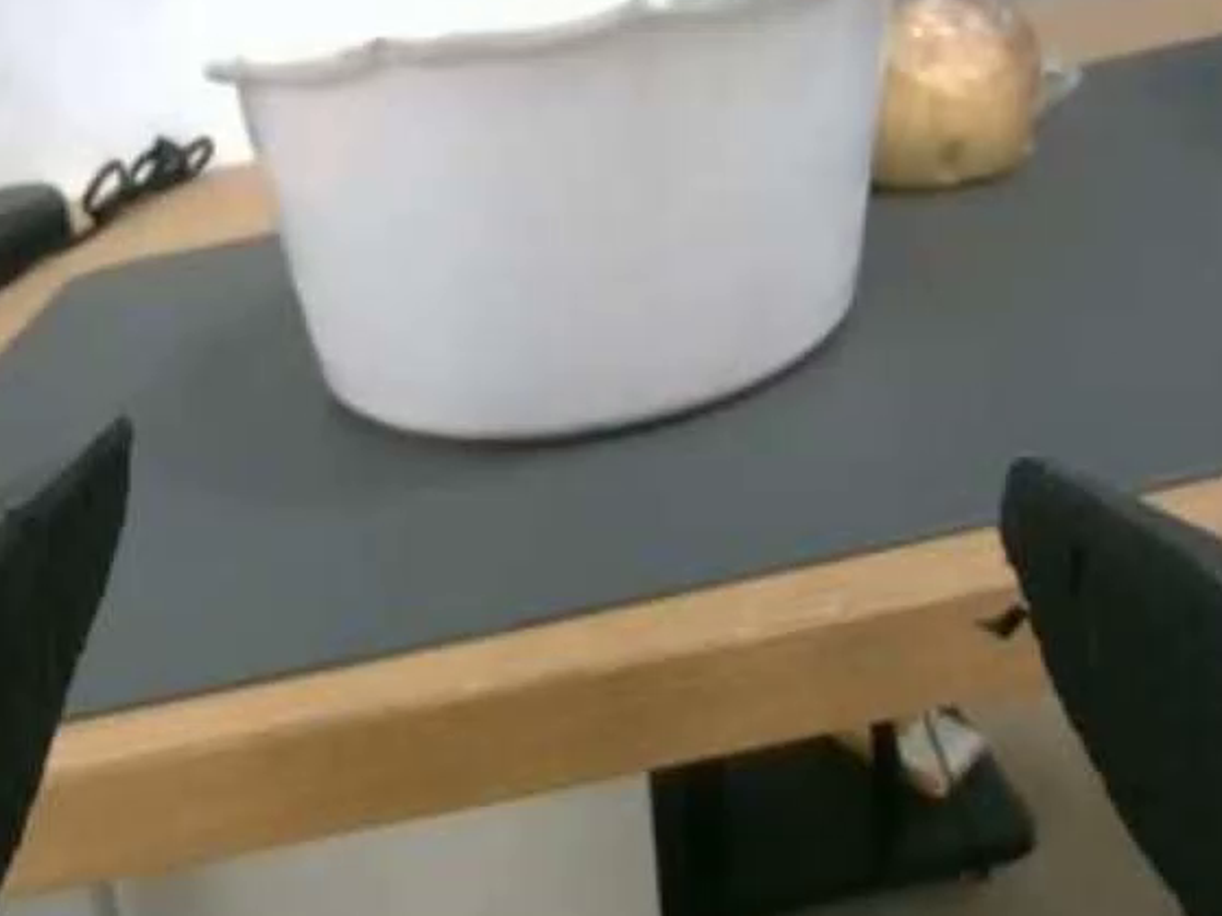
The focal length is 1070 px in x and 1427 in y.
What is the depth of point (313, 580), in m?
0.288
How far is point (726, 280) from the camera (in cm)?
30.8
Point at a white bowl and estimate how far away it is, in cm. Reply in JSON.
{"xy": [571, 175], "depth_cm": 28.1}
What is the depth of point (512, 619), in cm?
26.0
